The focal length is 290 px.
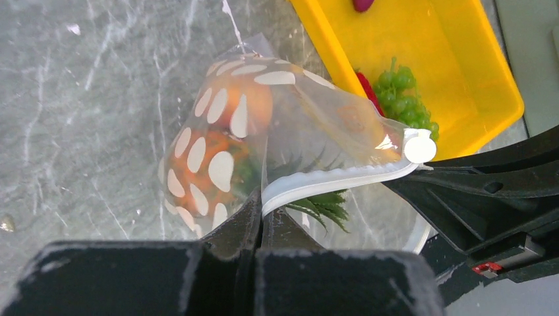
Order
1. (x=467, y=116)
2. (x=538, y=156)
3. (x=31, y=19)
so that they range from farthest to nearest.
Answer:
(x=467, y=116) > (x=31, y=19) > (x=538, y=156)

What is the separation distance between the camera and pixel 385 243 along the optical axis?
0.43 m

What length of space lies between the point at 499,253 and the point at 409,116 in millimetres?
258

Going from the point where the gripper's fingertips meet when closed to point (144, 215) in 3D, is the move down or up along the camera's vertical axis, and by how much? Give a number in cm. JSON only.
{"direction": "down", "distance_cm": 5.0}

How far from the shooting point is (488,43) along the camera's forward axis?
0.41 m

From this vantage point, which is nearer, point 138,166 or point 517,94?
point 138,166

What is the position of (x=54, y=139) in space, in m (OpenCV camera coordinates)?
(-0.252, -0.023, 0.316)

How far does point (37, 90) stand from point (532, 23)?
0.69 m

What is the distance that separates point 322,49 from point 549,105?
39.4cm

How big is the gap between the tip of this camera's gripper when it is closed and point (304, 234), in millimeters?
64

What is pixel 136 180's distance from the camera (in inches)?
13.32

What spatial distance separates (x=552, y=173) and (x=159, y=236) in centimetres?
36.0

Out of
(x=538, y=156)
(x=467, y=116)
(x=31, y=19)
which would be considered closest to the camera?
(x=538, y=156)

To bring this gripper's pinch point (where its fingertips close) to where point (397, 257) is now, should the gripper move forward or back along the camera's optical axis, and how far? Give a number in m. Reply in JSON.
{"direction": "back", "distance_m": 0.116}

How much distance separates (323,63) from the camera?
0.40 meters

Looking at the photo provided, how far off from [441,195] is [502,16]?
1.544 feet

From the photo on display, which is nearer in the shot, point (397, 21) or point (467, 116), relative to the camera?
point (397, 21)

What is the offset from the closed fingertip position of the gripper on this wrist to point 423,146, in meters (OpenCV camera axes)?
(0.094, -0.026, 0.022)

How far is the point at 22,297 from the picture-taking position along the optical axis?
30 millimetres

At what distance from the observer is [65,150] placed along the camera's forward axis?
1.045 feet

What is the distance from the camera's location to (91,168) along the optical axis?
0.33 meters

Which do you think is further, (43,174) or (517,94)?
(517,94)

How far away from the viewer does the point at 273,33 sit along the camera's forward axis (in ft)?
1.26

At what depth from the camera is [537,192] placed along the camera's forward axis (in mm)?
143

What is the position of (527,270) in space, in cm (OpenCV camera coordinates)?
(14.7, 6.5, 16.6)

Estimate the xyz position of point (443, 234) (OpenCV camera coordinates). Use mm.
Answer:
(121, 55, 208)

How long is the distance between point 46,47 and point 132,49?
0.09 m
